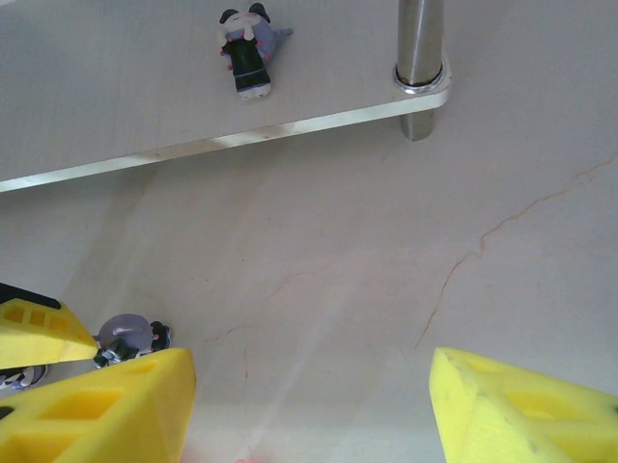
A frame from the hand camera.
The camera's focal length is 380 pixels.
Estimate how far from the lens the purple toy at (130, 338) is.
About 26.0 centimeters
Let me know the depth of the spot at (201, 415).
About 27.7 centimeters
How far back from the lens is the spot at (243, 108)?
About 25.9 centimeters
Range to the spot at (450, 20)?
About 31.0 centimeters
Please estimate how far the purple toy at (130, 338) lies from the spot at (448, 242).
About 23.0 centimeters
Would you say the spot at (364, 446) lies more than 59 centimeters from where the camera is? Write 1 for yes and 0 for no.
0
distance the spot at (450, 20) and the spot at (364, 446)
About 32.9 centimeters
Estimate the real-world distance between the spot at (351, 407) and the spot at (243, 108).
About 21.4 centimeters
